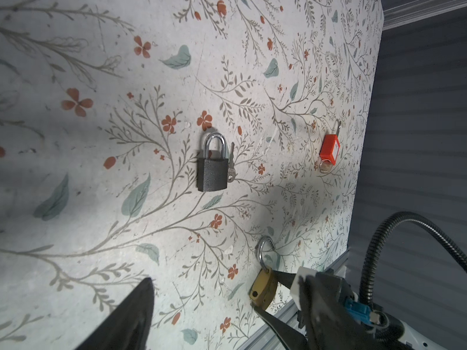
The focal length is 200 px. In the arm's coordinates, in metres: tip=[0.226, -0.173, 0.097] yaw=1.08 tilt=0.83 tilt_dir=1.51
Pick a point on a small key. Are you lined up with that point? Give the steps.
Small key: pixel (232, 178)
Going straight down, the gripper lands at: (147, 232)
Offset right in the picture ≈ 0.094 m
Offset up in the picture ≈ 0.028 m
Picture right, in the arm's axes = (cos(yaw), sin(yaw)) = (cos(1.08), sin(1.08)) = (0.471, 0.882)
Picture up, in the arm's axes = (-sin(yaw), cos(yaw)) = (-0.882, 0.471)
Move = offset right × picture right + offset up × picture up = 0.094 × (0.471, 0.882) + 0.028 × (-0.882, 0.471) = (0.020, 0.096) m
Target = tip + move = (0.226, -0.173) + (0.020, 0.096) = (0.246, -0.077) m
Length of the move = √(0.020² + 0.096²) = 0.098 m
Lined up (within 0.02 m)? 0.098 ≥ 0.02, so no
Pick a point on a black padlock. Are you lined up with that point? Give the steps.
Black padlock: pixel (212, 168)
Going straight down, the gripper lands at: (147, 232)
Offset right in the picture ≈ 0.057 m
Offset up in the picture ≈ 0.043 m
Picture right, in the arm's axes = (cos(yaw), sin(yaw)) = (cos(1.08), sin(1.08)) = (0.471, 0.882)
Picture up, in the arm's axes = (-sin(yaw), cos(yaw)) = (-0.882, 0.471)
Move = offset right × picture right + offset up × picture up = 0.057 × (0.471, 0.882) + 0.043 × (-0.882, 0.471) = (-0.011, 0.071) m
Target = tip + move = (0.226, -0.173) + (-0.011, 0.071) = (0.215, -0.102) m
Length of the move = √((-0.011)² + 0.071²) = 0.072 m
Lined up (within 0.02 m)? 0.072 ≥ 0.02, so no
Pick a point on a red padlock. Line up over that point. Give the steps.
Red padlock: pixel (331, 143)
Going straight down, the gripper lands at: (147, 232)
Offset right in the picture ≈ 0.351 m
Offset up in the picture ≈ 0.063 m
Picture right, in the arm's axes = (cos(yaw), sin(yaw)) = (cos(1.08), sin(1.08)) = (0.471, 0.882)
Picture up, in the arm's axes = (-sin(yaw), cos(yaw)) = (-0.882, 0.471)
Move = offset right × picture right + offset up × picture up = 0.351 × (0.471, 0.882) + 0.063 × (-0.882, 0.471) = (0.110, 0.339) m
Target = tip + move = (0.226, -0.173) + (0.110, 0.339) = (0.336, 0.166) m
Length of the move = √(0.110² + 0.339²) = 0.356 m
Lined up before moving (within 0.02 m)? 0.356 ≥ 0.02, so no
